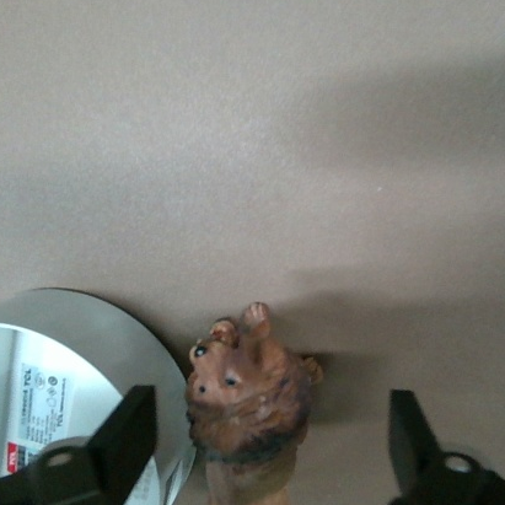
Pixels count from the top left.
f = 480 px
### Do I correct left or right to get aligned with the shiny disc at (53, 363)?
left

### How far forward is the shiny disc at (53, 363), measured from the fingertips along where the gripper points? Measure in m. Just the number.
0.008

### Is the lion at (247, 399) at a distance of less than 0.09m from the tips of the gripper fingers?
yes

